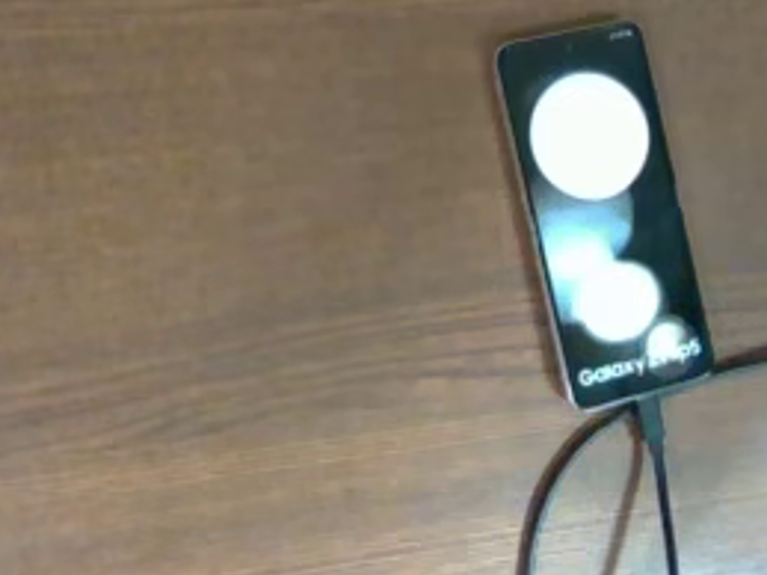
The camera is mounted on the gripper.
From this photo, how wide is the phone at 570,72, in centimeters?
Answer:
The real width of the phone at 570,72 is roughly 7.0 cm.
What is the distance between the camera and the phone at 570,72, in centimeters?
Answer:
The distance from the camera to the phone at 570,72 is 42.8 cm.
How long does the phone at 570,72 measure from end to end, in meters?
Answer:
Judging from the image, the phone at 570,72 is about 0.166 m long.
